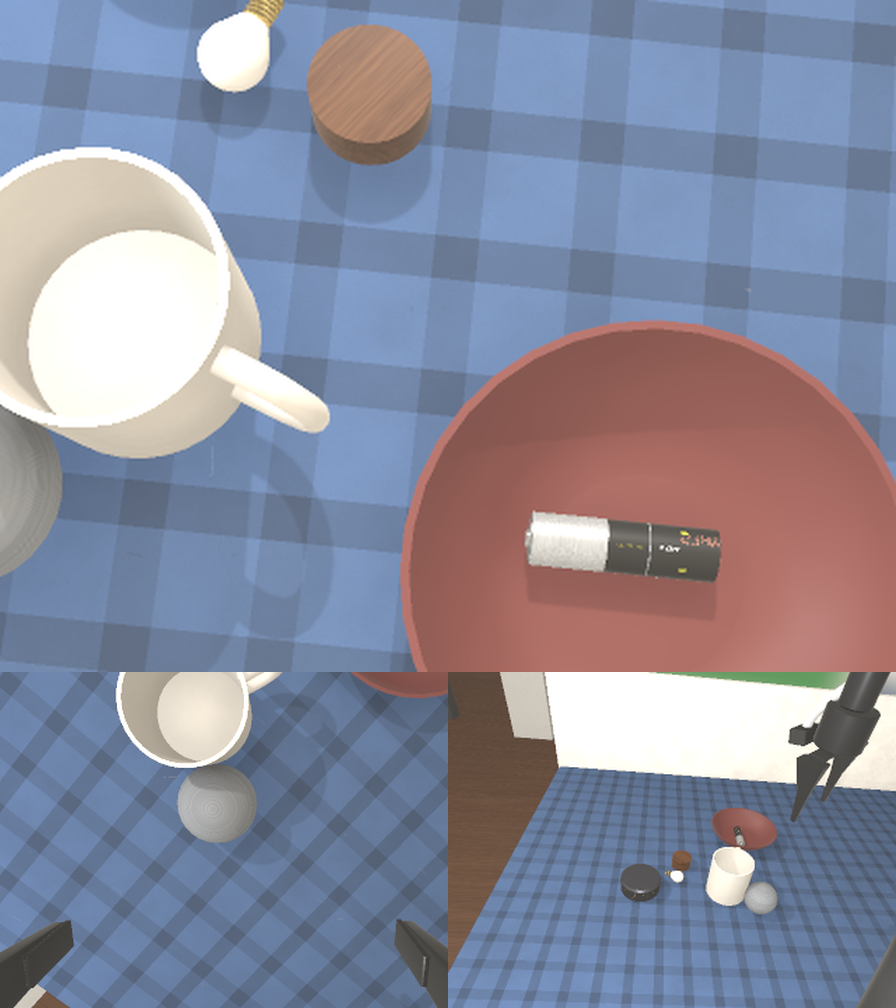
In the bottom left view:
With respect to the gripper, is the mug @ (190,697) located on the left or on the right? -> Left
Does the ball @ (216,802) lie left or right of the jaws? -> Left
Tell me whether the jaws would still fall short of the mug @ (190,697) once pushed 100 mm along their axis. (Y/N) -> Y
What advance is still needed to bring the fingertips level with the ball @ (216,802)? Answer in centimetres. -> Roughly 18 cm
